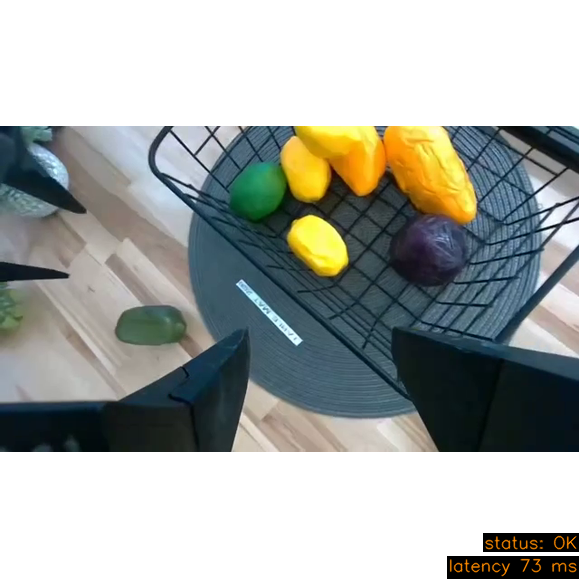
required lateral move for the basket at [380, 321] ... right
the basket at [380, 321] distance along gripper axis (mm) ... 176
